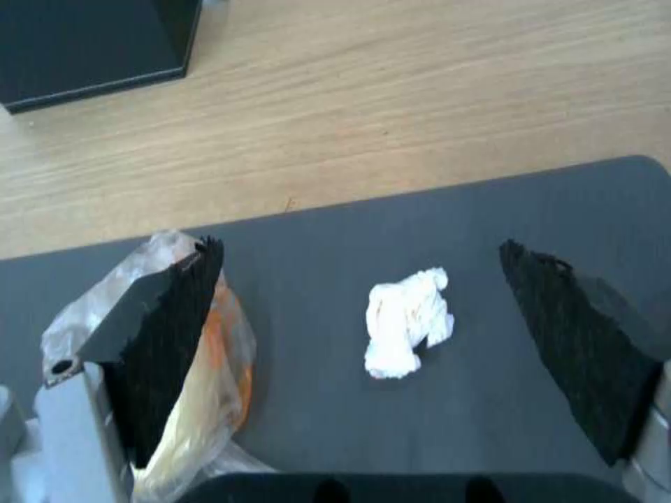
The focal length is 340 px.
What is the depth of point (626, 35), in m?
0.303
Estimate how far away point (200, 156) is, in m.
0.301
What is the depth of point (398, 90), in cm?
30.7
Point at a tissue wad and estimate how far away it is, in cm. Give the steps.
Location: (407, 323)
Edges: (365, 323), (453, 323)
Apparent size = 453 - 365 = 88 px
Real size: about 4.9 cm
Depth = focal length * real size / apparent size = 340 * 4.9 / 88 = 18.9 cm
